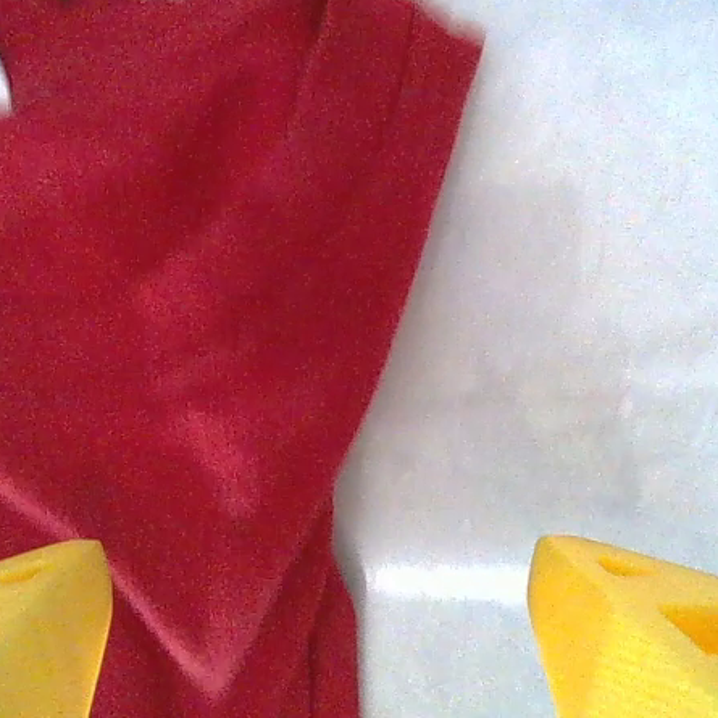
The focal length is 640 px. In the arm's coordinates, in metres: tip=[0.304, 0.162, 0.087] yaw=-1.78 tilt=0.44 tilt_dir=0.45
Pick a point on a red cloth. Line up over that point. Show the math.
Red cloth: at (100, 313)
Going straight down, the gripper lands at: (397, 433)
Error right in the image ≈ -0.070 m
Error up in the image ≈ 0.033 m
Image right, in the arm's axes = (cos(yaw), sin(yaw)) = (cos(-1.78), sin(-1.78)) = (-0.208, -0.978)
Image up, in the arm's axes = (-sin(yaw), cos(yaw)) = (0.978, -0.208)
Move = error right * image right + error up * image up = -0.070 * (-0.208, -0.978) + 0.033 * (0.978, -0.208) = (0.047, 0.062) m
Target = tip + move = (0.304, 0.162) + (0.047, 0.062) = (0.351, 0.224) m
Distance to move = sqrt(0.047^2 + 0.062^2) = 0.078 m
Already lined up (within 0.02 m)? 0.078 >= 0.02, so no
